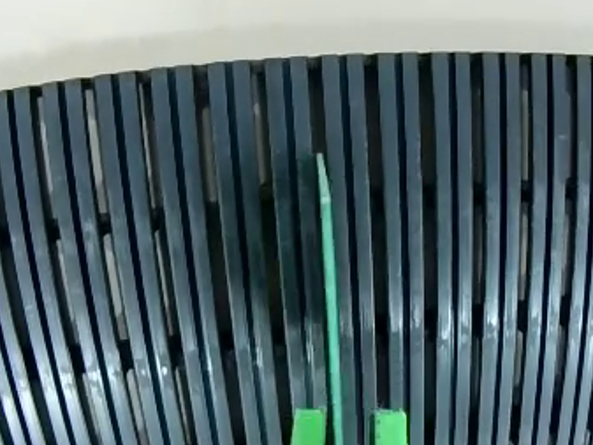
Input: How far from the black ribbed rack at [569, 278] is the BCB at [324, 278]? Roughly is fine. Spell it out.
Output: Three inches.
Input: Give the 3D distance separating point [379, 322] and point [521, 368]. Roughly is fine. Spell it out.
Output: Two inches.
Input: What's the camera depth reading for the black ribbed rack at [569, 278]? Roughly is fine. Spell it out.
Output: Eight inches.
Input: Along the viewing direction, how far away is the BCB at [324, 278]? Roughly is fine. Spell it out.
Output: Seven inches.
